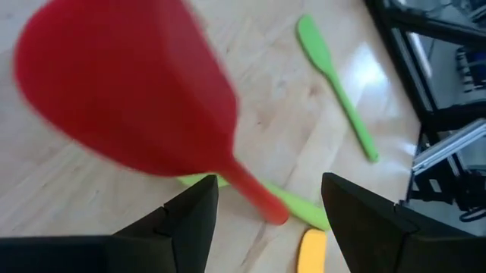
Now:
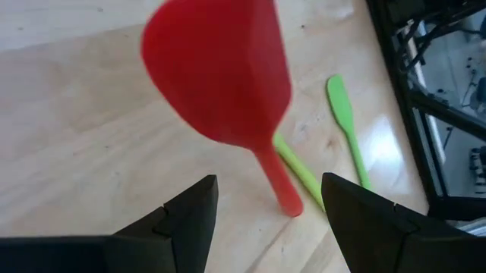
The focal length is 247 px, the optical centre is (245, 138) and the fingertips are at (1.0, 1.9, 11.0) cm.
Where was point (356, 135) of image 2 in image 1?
[338, 74]
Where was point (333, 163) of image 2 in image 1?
[319, 111]
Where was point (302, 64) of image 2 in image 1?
[265, 14]
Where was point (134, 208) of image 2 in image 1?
[127, 217]
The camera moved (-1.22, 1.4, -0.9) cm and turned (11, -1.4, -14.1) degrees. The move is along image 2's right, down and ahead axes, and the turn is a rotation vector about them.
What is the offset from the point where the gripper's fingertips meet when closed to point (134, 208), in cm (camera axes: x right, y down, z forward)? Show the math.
In image 1: (127, 217)
Lens distortion: small
Corrected for the turn = (127, 217) rotated by (-11, 1.4, 14.1) degrees = (104, 238)
Shift in x = 104 - 134 = -30 px
Pixels from centre = 104 - 245 = -141 px
Depth = (focal length · move right - pixels from centre · move ahead) / shift = (247 · (-1.22) - (-141) · (-0.9)) / (-30) = (-301.34 - 126.9) / (-30) = -428.24 / (-30) = 14.3 cm
Right of the camera = (x - centre x) · depth / focal length = (134 - 245) · 14.3 / 247 = -6.4 cm
Down from the camera = (y - centre y) · depth / focal length = (208 - 138) · 14.3 / 247 = 4.1 cm
Offset = (right, down, depth) - fingertips = (-6.4, 4.1, 14.3) - (1.0, 1.9, 11.0) = (-7.4, 2.2, 3.3) cm
Would the fingertips close on that exact spot? no
